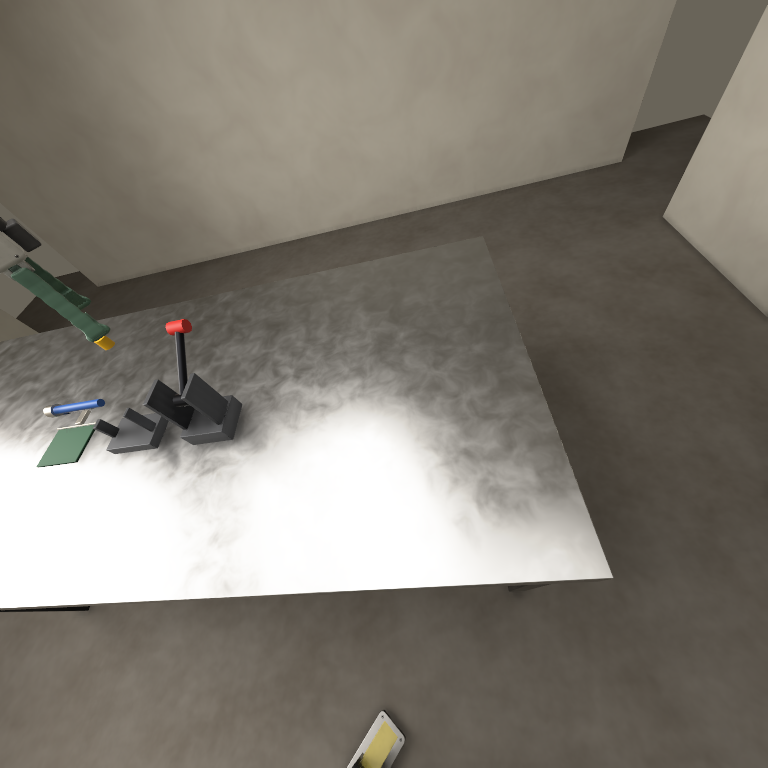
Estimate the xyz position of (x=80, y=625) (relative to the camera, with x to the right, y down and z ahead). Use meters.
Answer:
(-1.426, 1.134, 1.497)

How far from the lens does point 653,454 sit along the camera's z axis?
137.5 centimetres

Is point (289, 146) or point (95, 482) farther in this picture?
point (289, 146)

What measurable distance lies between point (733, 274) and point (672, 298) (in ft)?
1.05

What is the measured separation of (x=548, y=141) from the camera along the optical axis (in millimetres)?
2513

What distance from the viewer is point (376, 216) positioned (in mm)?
2950

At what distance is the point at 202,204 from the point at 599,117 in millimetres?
3278

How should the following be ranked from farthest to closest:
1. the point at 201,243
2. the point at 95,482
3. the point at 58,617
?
the point at 201,243
the point at 58,617
the point at 95,482

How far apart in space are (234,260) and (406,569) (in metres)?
3.36

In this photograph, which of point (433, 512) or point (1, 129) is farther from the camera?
point (1, 129)

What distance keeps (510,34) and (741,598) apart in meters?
3.13

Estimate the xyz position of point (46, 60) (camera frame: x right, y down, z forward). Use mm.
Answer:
(-2183, -2093, 2062)

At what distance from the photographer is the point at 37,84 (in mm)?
2152

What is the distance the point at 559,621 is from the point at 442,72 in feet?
10.34

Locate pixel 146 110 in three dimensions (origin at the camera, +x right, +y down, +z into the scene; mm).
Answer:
(-1700, -1957, 2281)

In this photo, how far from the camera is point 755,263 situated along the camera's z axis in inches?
63.99

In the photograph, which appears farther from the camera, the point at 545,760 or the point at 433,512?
the point at 545,760

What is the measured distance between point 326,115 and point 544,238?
183.1 centimetres

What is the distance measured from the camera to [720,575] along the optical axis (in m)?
1.12

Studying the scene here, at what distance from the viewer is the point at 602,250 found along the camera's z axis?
2.12m

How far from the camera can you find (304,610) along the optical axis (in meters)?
1.33

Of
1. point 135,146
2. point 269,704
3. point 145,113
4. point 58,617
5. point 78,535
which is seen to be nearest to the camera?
point 78,535

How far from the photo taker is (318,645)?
1.25m
